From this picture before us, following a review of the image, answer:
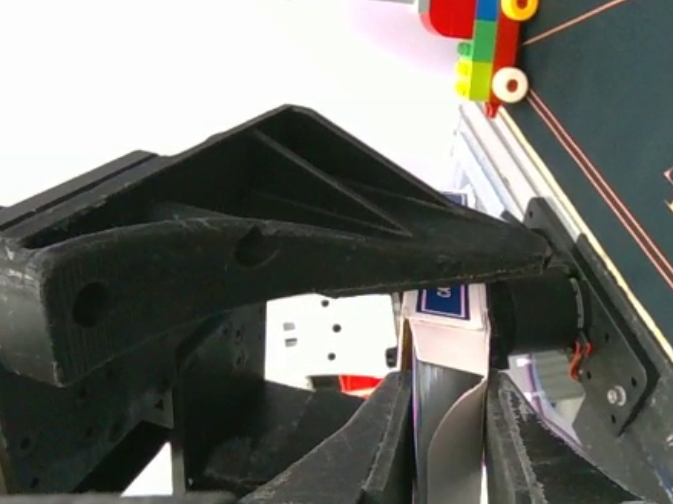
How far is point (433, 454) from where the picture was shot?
117 millimetres

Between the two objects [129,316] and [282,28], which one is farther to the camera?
[282,28]

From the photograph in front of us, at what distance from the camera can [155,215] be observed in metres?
0.137

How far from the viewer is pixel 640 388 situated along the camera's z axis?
1.310ft

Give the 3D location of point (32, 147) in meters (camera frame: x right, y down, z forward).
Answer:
(-0.266, -0.091, 0.659)

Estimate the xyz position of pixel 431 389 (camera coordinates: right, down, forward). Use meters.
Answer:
(0.018, 0.026, 0.125)

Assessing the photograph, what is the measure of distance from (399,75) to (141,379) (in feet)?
1.813

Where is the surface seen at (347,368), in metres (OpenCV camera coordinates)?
(0.008, 0.075, 0.430)

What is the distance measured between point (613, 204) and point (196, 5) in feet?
1.258

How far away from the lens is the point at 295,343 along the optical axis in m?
0.436

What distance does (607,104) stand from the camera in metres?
0.433

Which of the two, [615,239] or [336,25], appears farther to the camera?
[336,25]

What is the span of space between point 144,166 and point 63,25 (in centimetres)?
51.8

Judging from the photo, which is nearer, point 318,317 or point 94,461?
point 94,461

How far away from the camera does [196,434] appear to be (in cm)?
19.0

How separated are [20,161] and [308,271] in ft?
1.956

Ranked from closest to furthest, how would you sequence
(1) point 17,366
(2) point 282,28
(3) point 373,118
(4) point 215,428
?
(1) point 17,366 < (4) point 215,428 < (2) point 282,28 < (3) point 373,118

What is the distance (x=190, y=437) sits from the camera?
188 millimetres

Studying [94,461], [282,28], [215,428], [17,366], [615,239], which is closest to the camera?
[17,366]

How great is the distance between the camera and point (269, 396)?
0.736 ft

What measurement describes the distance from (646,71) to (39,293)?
1.264 feet

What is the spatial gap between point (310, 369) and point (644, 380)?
0.214 meters

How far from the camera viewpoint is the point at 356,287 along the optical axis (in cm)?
14.9
